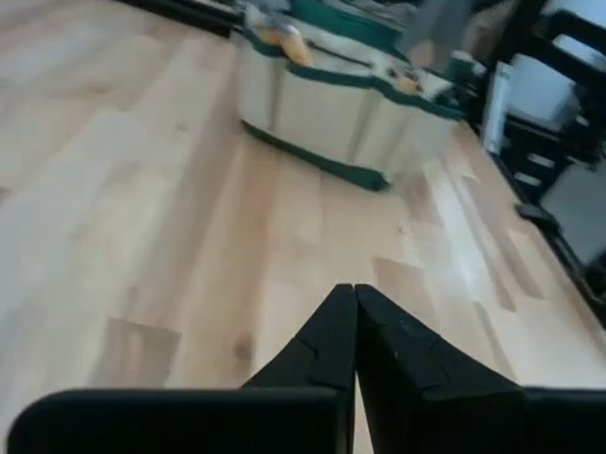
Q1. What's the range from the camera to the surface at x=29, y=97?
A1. 40.2 centimetres

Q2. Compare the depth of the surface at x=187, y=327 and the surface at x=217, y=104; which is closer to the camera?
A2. the surface at x=187, y=327

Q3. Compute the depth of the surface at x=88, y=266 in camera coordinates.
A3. 27.4 centimetres

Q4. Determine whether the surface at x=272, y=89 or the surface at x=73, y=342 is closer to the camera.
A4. the surface at x=73, y=342

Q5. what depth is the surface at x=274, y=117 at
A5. 44.1 centimetres

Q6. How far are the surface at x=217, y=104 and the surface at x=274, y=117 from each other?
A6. 11.0 centimetres

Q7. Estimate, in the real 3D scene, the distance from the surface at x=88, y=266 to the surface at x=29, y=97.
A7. 22.7 centimetres

